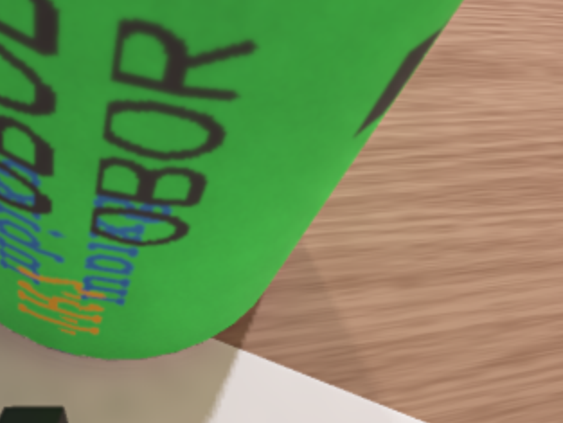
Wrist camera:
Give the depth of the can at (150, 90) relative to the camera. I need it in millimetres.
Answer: 66
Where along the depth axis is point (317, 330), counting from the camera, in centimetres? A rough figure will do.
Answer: 15
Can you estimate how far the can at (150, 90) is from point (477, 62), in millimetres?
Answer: 169
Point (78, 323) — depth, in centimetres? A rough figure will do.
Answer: 12
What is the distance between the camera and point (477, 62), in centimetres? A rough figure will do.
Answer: 21
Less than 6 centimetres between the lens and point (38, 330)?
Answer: no
